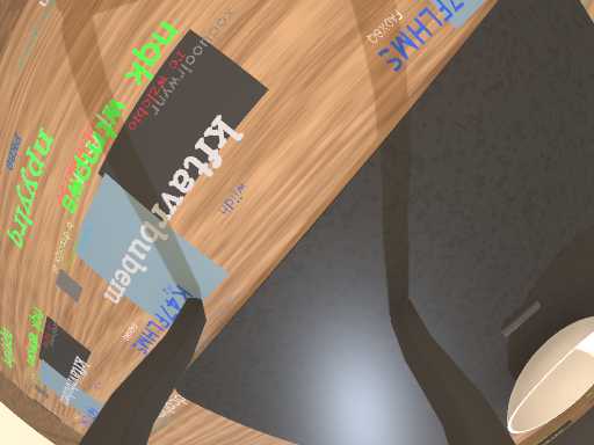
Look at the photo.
(1) please estimate depth for pixel (245, 60)
Answer in mm. Just the number.
Solution: 113
(2) From where the camera stands, is the bowl seen at (557, 381) or pixel (185, 206) closer?
Solution: pixel (185, 206)
(3) Range to pixel (227, 241)? Answer in mm. Just the number.
Solution: 143
(4) Pixel (543, 56) is how far from the camera? Answer in mm. Just the number.
Solution: 102
